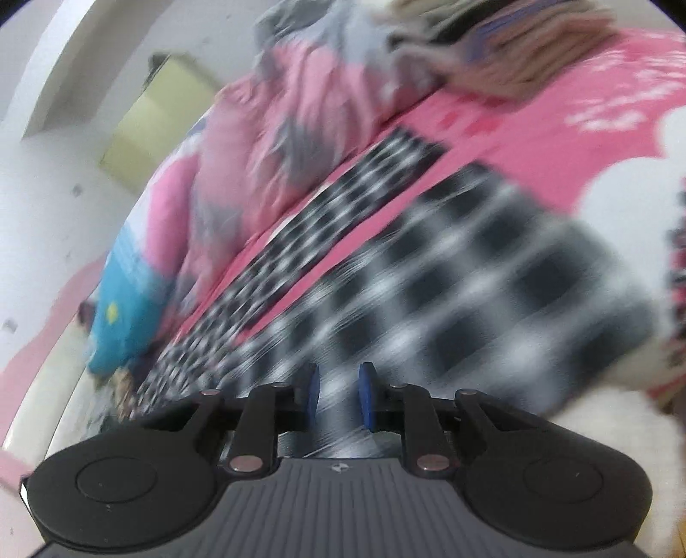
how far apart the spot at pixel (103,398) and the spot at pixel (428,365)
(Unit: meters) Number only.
1.056

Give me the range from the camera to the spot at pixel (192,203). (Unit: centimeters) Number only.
79.9

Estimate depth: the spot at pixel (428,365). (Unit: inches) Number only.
6.9

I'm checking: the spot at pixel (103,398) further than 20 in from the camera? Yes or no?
yes

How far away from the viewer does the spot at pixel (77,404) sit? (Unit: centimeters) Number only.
97.3

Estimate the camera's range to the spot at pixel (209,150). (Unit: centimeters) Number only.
73.8

